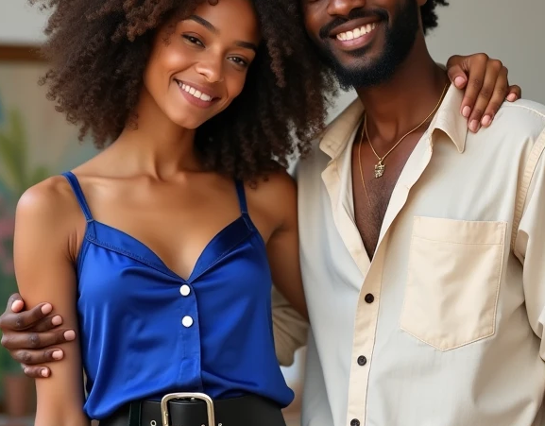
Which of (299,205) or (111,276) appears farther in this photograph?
(299,205)

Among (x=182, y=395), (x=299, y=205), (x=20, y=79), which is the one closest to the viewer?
(x=182, y=395)

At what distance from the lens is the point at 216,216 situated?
1862mm

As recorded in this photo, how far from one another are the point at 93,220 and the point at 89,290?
121 millimetres

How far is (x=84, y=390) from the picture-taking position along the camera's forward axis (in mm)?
1770

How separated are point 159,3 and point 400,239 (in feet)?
1.88

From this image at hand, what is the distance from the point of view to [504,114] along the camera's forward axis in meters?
1.82

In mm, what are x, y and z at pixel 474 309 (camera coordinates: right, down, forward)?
(333, 159, 1753)

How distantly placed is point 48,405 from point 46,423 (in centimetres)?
3

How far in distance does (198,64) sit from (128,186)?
240 mm

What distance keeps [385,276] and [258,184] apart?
32 cm

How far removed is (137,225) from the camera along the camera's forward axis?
1.77 m

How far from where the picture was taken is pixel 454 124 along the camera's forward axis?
1844mm

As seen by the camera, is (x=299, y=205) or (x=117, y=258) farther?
(x=299, y=205)

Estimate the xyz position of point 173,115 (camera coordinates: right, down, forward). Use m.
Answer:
(-0.17, -0.17, 1.83)

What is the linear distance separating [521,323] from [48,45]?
1005 millimetres

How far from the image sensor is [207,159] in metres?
1.98

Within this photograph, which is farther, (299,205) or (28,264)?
(299,205)

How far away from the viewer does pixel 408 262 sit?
1.81 meters

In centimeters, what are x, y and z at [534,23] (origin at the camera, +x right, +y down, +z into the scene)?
(110, -80, 451)

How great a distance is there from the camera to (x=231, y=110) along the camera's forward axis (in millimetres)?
2049

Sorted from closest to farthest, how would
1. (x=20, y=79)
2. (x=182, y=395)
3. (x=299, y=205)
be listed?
1. (x=182, y=395)
2. (x=299, y=205)
3. (x=20, y=79)

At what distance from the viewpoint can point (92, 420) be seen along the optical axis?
71.9 inches
